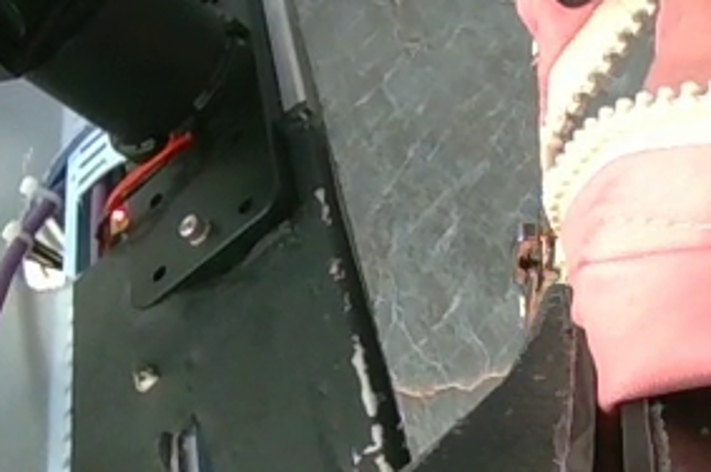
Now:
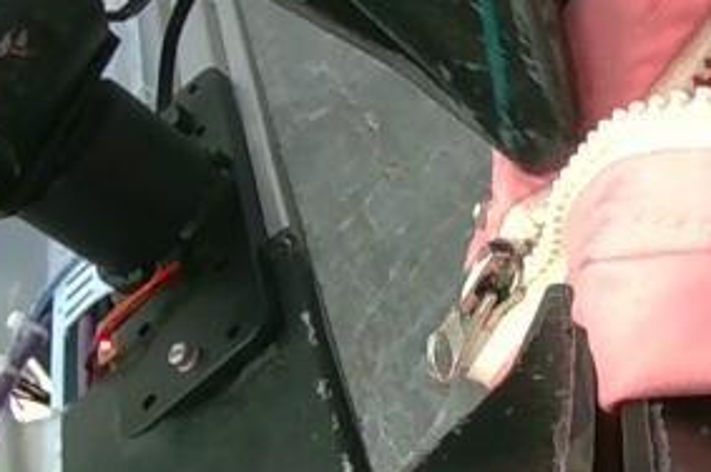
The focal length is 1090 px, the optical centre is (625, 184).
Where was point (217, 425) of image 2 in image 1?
[228, 301]
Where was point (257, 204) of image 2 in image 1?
[274, 77]
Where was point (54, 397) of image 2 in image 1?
[66, 264]
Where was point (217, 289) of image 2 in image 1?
[230, 163]
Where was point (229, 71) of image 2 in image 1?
out of view
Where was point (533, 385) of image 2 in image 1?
on the gripper
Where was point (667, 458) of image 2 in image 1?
on the gripper
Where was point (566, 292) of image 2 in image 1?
moved
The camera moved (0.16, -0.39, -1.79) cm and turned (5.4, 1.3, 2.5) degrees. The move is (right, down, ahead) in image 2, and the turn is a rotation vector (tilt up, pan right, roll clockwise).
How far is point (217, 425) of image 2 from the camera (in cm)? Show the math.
Same point in image 1: (228, 301)
Lens distortion: small
Without the rotation = (228, 301) rotated by (-5.4, -1.3, -2.5) degrees = (201, 426)
Disparity in x = 201 - 217 = -16 px
Pixels from centre = 201 - 625 = -424 px
Depth = (focal length * move right - pixels from centre * move ahead) / disparity = (1090 * 0.16 - (-424) * (-1.79)) / (-16) = (174.4 - 758.96) / (-16) = -584.56 / (-16) = 36.5 cm
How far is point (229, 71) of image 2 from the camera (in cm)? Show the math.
Same point in image 1: out of view, so can't triangulate
Depth by eye ~ 52.4 cm
